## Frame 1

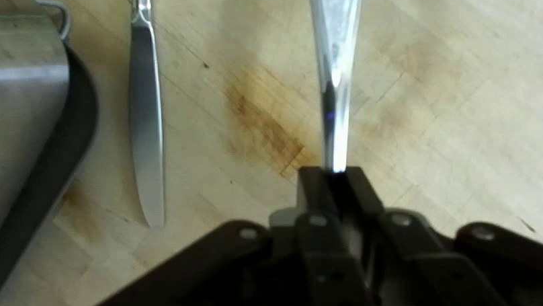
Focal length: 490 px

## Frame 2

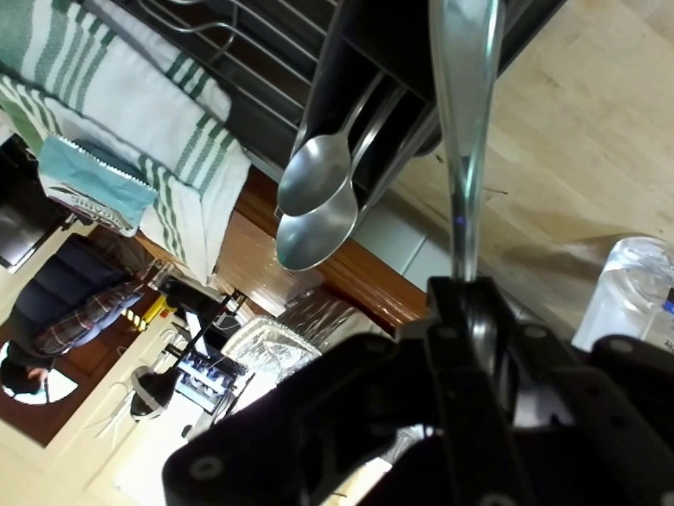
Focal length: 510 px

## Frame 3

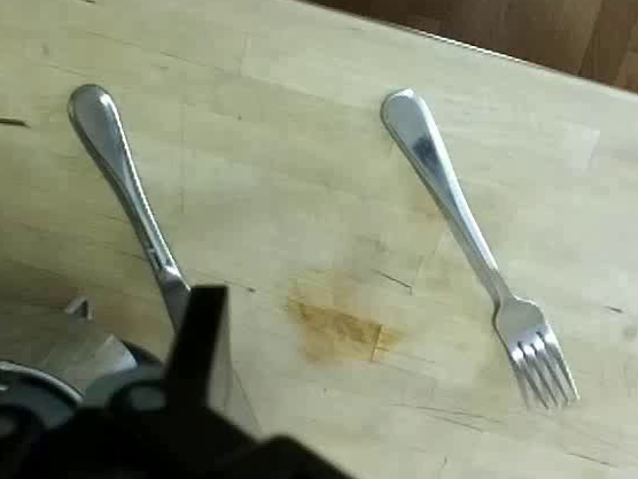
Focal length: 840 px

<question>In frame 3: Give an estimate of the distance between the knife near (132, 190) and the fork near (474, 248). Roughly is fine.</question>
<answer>about 194 millimeters</answer>
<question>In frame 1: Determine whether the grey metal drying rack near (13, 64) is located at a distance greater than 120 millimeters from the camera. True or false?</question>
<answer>true</answer>
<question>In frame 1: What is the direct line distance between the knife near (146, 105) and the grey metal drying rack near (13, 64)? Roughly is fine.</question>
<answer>about 101 millimeters</answer>
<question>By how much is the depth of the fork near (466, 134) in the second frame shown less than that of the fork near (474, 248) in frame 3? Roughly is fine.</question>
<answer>316 millimeters</answer>
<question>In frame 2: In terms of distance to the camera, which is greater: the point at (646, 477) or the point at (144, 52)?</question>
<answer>the point at (144, 52)</answer>
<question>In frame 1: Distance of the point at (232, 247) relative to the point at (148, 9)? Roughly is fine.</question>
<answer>about 222 millimeters</answer>
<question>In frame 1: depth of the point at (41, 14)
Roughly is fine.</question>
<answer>about 250 millimeters</answer>
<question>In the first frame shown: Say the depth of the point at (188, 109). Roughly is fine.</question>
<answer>about 309 millimeters</answer>
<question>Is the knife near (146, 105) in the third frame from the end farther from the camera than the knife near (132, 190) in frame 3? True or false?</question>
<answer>false</answer>
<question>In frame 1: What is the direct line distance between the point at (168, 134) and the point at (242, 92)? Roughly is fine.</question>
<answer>about 57 millimeters</answer>
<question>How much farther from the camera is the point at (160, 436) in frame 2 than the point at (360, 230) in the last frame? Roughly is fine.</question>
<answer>3155 millimeters</answer>
